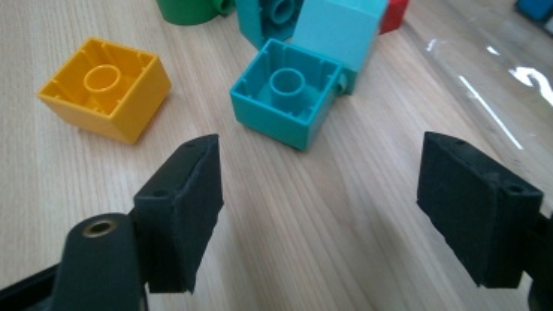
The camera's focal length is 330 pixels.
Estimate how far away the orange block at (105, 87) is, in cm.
12.8
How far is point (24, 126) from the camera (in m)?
0.134
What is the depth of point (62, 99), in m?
0.123
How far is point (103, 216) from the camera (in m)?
0.063
